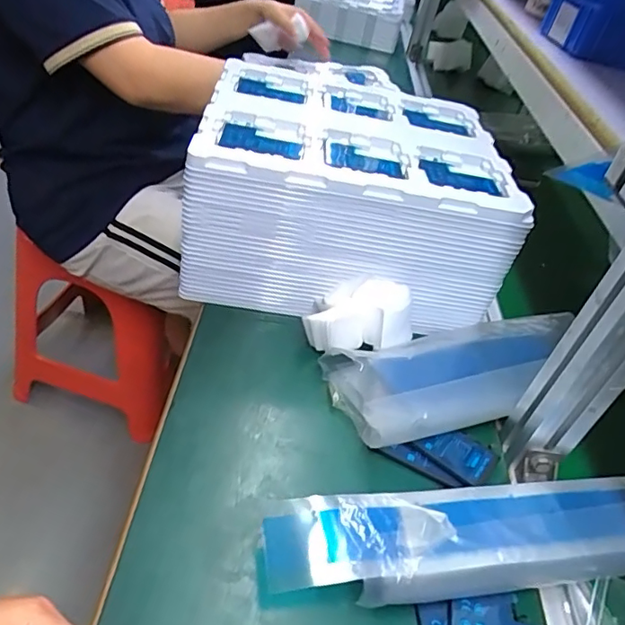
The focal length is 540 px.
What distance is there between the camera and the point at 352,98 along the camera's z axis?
648 millimetres

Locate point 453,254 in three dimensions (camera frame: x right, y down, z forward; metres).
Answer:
(0.134, -0.055, 0.509)

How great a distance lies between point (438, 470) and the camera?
44.4cm

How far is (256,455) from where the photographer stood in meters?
0.43

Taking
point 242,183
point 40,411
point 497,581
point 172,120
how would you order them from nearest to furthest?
point 497,581
point 242,183
point 172,120
point 40,411

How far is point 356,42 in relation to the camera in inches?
51.88

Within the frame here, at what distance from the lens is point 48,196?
2.858 ft

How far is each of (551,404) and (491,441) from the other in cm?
6.8

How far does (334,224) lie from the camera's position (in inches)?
19.09

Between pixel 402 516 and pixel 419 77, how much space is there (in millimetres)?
1147

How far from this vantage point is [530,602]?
374mm

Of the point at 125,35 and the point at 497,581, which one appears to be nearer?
the point at 497,581

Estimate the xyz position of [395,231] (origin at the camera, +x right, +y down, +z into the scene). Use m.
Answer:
(0.076, -0.074, 0.492)

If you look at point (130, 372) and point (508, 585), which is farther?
point (130, 372)

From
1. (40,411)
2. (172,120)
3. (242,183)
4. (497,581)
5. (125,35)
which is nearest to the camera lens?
(497,581)

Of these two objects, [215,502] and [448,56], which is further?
[448,56]

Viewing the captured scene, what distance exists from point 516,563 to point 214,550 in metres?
0.21

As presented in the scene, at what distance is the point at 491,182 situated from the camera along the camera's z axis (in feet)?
1.73

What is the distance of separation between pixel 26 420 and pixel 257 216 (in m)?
1.11

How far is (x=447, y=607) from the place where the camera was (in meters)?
0.36

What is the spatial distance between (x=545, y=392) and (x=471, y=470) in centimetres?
8.9

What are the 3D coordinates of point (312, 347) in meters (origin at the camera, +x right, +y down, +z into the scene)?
(0.000, 0.034, 0.527)

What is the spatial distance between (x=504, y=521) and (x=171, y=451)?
256 mm
